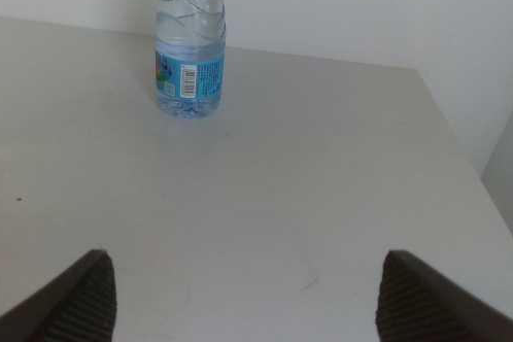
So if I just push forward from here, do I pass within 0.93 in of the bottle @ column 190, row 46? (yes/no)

No.

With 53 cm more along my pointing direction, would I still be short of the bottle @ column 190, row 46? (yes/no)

No.

